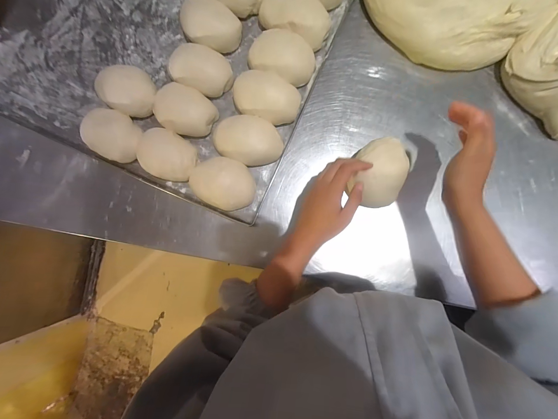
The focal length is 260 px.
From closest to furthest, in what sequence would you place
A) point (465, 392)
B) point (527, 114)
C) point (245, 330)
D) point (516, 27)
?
point (465, 392), point (245, 330), point (516, 27), point (527, 114)

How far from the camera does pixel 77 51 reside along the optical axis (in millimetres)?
580

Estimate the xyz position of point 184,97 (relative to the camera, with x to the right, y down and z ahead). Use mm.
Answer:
(-184, -218, 505)

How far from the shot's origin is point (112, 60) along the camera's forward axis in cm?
57.3

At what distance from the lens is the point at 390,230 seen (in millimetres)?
505

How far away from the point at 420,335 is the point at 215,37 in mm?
588

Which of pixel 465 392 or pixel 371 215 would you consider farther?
pixel 371 215

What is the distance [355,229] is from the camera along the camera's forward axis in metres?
0.516

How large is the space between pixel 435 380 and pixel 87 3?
894 mm

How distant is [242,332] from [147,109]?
0.460 m

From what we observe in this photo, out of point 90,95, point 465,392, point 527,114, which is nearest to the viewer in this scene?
point 465,392

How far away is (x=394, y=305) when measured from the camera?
24.6 centimetres

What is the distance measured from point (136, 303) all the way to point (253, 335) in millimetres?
1488

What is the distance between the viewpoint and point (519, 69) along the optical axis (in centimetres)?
45.5

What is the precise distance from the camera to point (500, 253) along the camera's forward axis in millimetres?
324

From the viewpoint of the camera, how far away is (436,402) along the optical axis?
0.552 feet

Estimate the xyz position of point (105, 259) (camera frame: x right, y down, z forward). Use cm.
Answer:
(-99.4, 28.5, 149.2)

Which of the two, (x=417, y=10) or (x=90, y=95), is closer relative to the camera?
(x=417, y=10)

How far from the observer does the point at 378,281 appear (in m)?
0.497

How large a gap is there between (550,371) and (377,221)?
0.969 ft

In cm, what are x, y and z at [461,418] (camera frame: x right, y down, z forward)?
(11.0, 12.6, 15.7)

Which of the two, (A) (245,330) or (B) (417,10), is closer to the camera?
(A) (245,330)

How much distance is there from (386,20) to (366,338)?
543 mm
